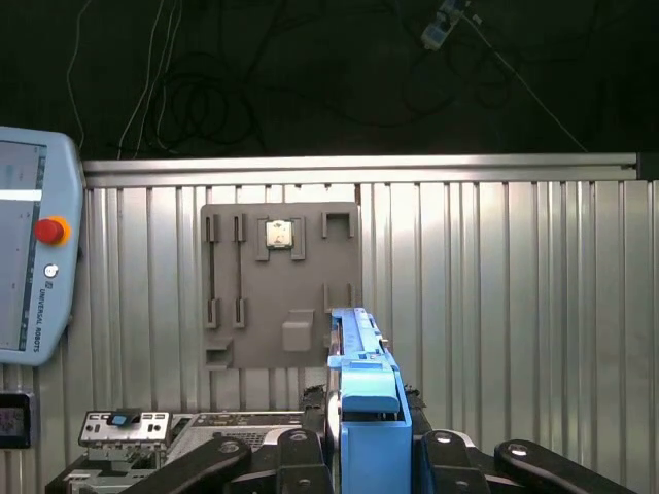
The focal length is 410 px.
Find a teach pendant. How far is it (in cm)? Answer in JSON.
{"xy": [31, 257], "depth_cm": 50.7}
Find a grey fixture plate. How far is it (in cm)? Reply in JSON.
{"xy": [277, 287], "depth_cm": 53.6}
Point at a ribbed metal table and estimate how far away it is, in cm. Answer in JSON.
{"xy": [493, 309], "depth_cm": 54.8}
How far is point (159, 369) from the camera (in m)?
0.55
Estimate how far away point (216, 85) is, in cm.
138.5
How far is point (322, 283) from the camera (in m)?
0.54
